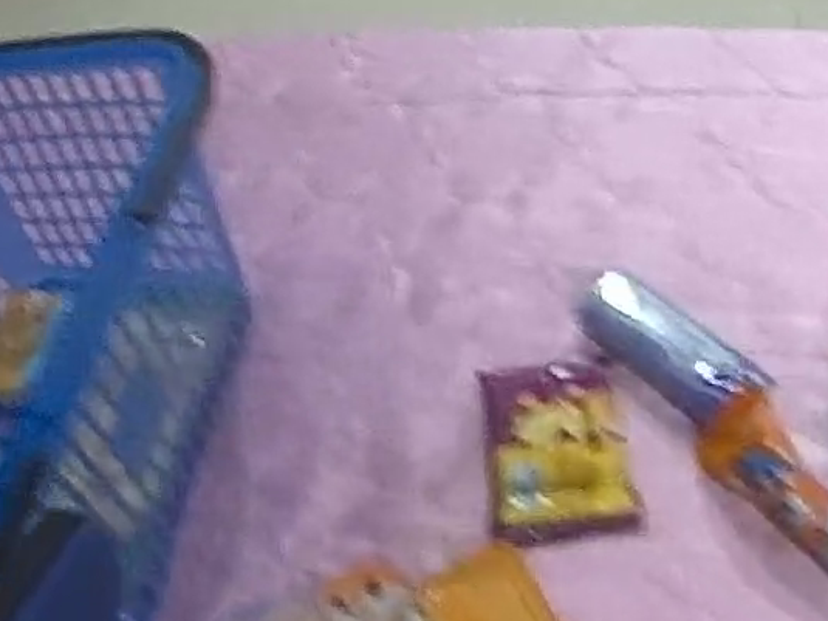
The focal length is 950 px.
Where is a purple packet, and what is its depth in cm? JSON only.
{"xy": [553, 452], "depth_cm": 33.9}
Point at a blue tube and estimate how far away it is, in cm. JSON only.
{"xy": [663, 352], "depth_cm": 35.0}
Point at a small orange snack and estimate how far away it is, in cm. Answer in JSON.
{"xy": [13, 352], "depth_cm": 37.5}
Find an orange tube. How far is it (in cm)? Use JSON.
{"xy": [800, 514], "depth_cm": 29.6}
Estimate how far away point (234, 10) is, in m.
1.326
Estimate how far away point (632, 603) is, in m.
0.307
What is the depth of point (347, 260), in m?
0.420
